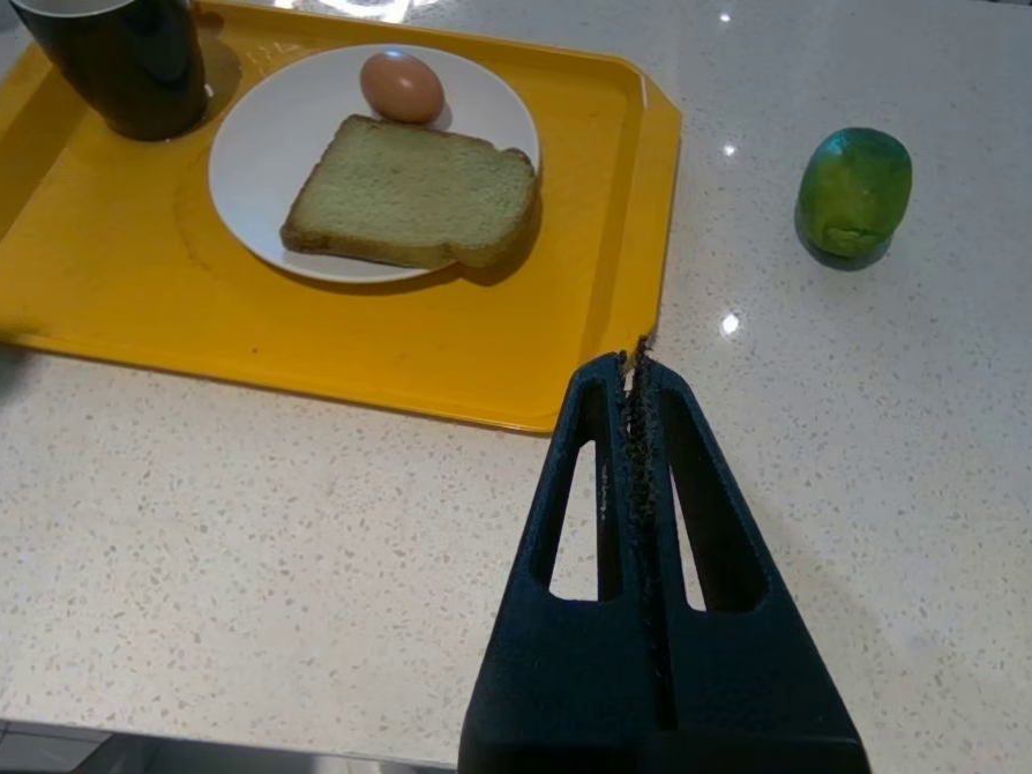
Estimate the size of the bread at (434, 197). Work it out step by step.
True size ≈ 13.8 cm
Edge pixels: (306, 180), (531, 211)
Size in pixels = √((531 − 306)² + (211 − 180)²) = 227 px
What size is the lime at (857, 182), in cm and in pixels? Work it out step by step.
True size ≈ 7.3 cm
Edge pixels: (834, 253), (875, 129)
Size in pixels = √((875 − 834)² + (253 − 129)²) = 131 px
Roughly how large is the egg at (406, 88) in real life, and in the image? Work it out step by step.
True size ≈ 5.6 cm
Edge pixels: (360, 71), (443, 103)
Size in pixels = √((443 − 360)² + (103 − 71)²) = 89 px
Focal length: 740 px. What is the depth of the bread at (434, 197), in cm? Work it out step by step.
Distance from the camera = focal length × true size ÷ size in pixels = 740 × 13.8 ÷ 227 = 45.0 cm
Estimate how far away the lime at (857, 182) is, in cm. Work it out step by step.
Distance from the camera = focal length × true size ÷ size in pixels = 740 × 7.3 ÷ 131 = 41.2 cm
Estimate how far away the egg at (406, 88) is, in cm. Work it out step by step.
Distance from the camera = focal length × true size ÷ size in pixels = 740 × 5.6 ÷ 89 = 46.6 cm
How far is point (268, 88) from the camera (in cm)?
48.6
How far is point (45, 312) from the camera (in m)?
0.418
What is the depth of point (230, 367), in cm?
39.9
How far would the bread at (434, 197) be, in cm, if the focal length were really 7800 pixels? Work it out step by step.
Distance from the camera = focal length × true size ÷ size in pixels = 7800 × 13.8 ÷ 227 = 474.2 cm
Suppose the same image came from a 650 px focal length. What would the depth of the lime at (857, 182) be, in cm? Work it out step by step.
Distance from the camera = focal length × true size ÷ size in pixels = 650 × 7.3 ÷ 131 = 36.2 cm
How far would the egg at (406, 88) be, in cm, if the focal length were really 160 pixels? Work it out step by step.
Distance from the camera = focal length × true size ÷ size in pixels = 160 × 5.6 ÷ 89 = 10.1 cm
